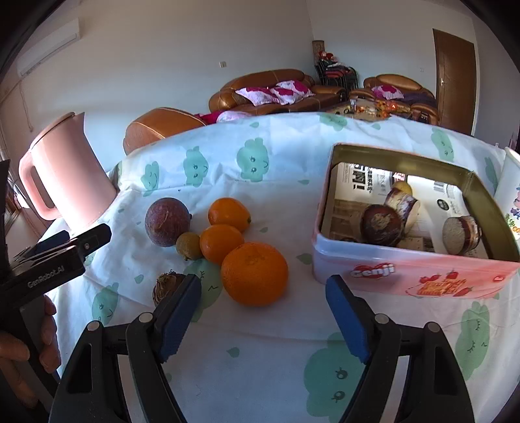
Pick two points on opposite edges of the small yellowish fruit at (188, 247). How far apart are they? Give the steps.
Physical span ≈ 2.5 cm
Endpoints: (186, 232), (190, 260)
Apparent span = √((190 − 186)² + (260 − 232)²) = 28 px
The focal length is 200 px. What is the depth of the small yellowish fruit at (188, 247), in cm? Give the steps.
Distance = focal length × physical span / apparent span = 200 × 2.5 / 28 = 17.9 cm
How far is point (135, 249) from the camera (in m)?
0.20
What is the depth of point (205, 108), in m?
2.24
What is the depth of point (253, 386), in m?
0.09
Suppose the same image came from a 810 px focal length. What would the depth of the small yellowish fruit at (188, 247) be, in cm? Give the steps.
Distance = focal length × physical span / apparent span = 810 × 2.5 / 28 = 72.3 cm
